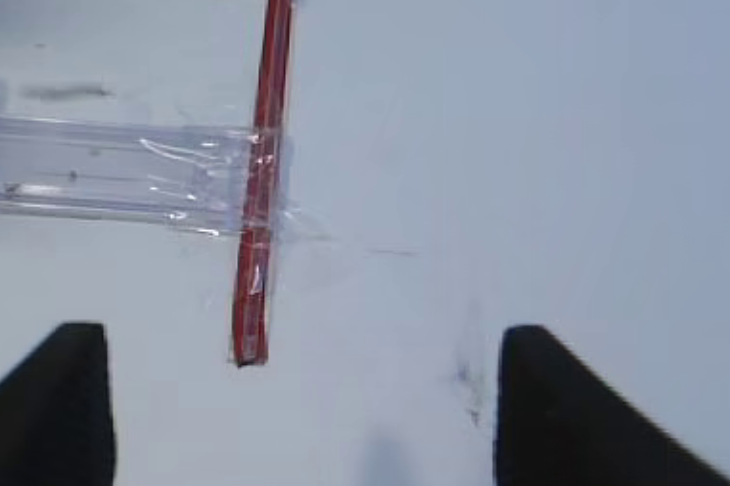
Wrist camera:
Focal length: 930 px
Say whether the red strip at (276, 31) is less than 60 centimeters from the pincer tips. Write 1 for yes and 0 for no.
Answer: 1
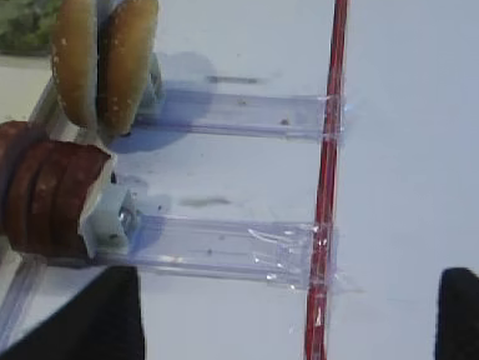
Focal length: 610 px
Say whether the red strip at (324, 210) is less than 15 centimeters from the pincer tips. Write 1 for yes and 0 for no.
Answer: 0
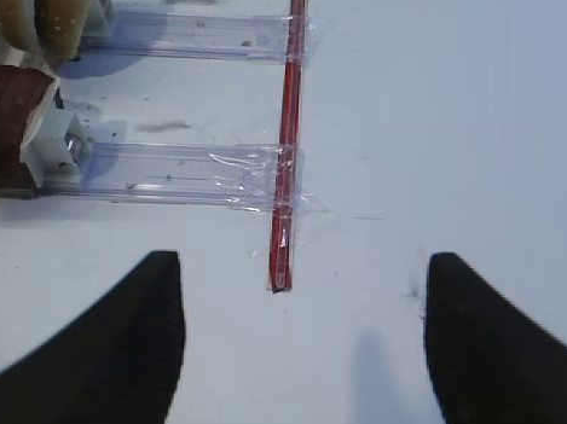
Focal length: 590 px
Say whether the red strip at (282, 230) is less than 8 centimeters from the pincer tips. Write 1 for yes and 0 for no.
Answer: 0
